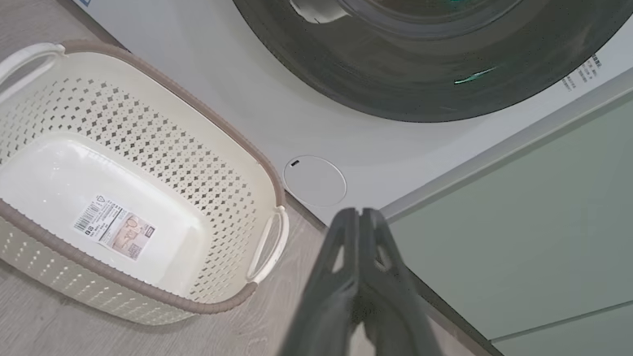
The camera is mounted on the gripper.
### Of the spot at pixel <237, 320> and the spot at pixel <412, 42>, is the latter farther from the camera?
nope

### the depth at the spot at pixel <111, 193> in centimeters? Tell me briefly.
The depth of the spot at pixel <111, 193> is 54.9 cm.

### Depth reading at the spot at pixel <283, 100> in centimeters? Answer in a sentence.
The distance from the camera to the spot at pixel <283, 100> comes out to 61.6 cm.

